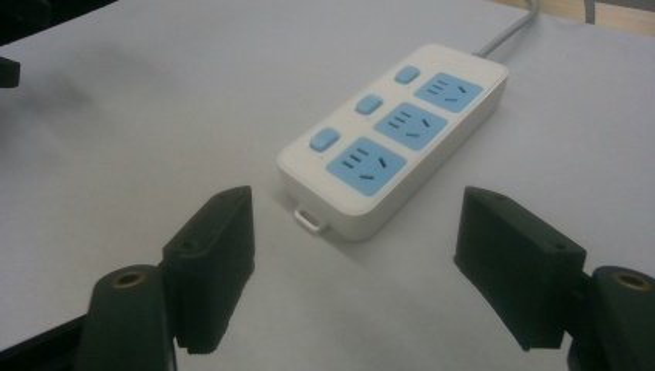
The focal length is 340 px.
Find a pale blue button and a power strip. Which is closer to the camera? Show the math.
Pale blue button: pixel (408, 73), depth ≈ 24.1 cm
Power strip: pixel (360, 161), depth ≈ 19.3 cm
Comparison: 19.3 < 24.1
Closer to the camera: power strip
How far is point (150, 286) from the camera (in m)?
0.064
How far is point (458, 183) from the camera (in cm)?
21.4
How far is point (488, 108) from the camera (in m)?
0.235
